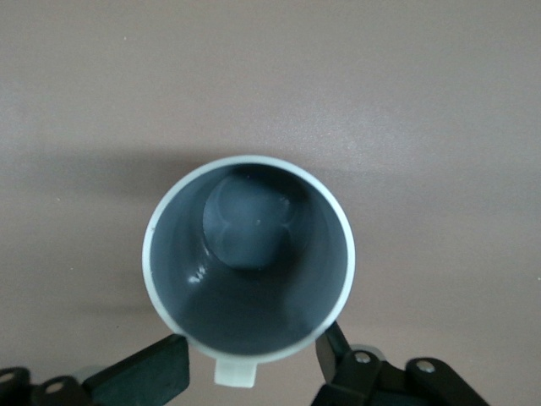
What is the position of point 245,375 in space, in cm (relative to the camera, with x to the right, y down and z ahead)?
(-1.1, 7.2, 13.7)

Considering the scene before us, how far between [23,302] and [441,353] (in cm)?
29.6

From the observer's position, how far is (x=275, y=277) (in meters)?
0.198

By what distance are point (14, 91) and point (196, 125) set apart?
0.115 m

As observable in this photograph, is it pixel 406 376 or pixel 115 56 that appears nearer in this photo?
pixel 406 376

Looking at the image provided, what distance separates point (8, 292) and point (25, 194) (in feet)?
0.232

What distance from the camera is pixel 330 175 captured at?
0.212 metres

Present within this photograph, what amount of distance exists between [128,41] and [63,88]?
0.165 feet

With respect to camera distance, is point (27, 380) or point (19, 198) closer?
point (27, 380)

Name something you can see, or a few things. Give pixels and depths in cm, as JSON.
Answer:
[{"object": "cup", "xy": [249, 271], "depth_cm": 20.8}]

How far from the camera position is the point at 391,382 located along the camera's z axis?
104mm

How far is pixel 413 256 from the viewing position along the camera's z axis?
0.724 feet

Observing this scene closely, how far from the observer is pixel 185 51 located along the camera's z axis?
20.0 centimetres

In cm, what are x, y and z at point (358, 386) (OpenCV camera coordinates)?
(2.5, 5.3, 9.4)

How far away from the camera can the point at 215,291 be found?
0.176 meters

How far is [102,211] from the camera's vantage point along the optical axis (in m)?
0.215

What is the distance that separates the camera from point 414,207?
0.216 meters

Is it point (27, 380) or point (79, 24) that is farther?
point (79, 24)
